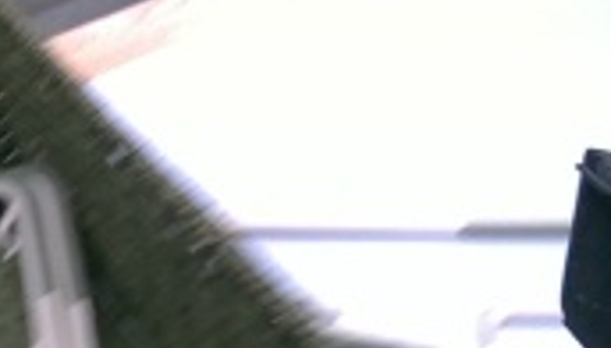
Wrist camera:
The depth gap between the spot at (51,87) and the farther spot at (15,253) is 5.7 centimetres.
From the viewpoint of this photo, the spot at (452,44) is 50.9 centimetres away.
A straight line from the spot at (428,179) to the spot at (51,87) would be 20.7 centimetres long.
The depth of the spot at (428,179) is 41.2 centimetres.
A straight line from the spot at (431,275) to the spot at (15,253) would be 19.0 centimetres long.
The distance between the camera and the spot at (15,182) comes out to 34.2 centimetres.
